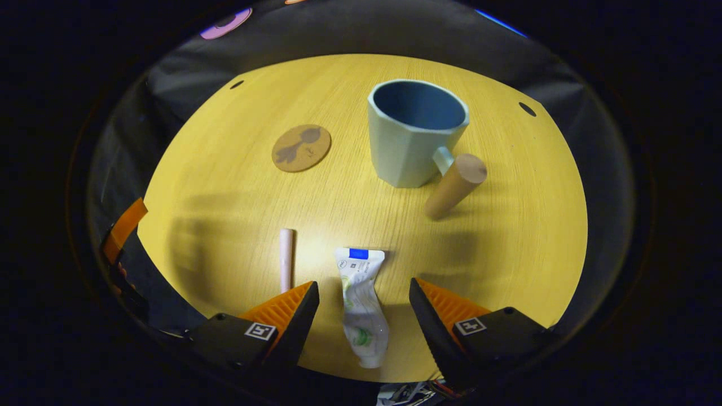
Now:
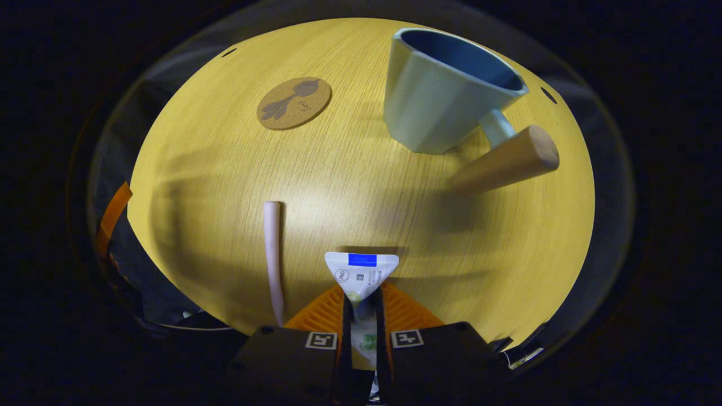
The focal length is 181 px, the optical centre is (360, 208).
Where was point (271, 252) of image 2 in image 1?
[284, 270]
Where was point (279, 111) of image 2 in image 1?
[290, 156]
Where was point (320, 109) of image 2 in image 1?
[323, 155]
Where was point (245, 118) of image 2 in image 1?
[262, 160]
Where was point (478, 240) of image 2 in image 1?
[458, 255]
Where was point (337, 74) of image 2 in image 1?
[335, 122]
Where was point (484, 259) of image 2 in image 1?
[466, 271]
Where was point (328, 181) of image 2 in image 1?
[330, 213]
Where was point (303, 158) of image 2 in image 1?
[310, 195]
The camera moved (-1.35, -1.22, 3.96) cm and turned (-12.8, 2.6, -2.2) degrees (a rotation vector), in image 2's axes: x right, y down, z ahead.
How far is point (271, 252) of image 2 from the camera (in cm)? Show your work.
In image 1: (284, 270)
Lens distortion: too large to triangulate
Depth by eye ~ 13.4 cm
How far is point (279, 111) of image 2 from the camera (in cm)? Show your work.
In image 1: (290, 156)
Lens distortion: too large to triangulate
Depth by eye ~ 14.6 cm
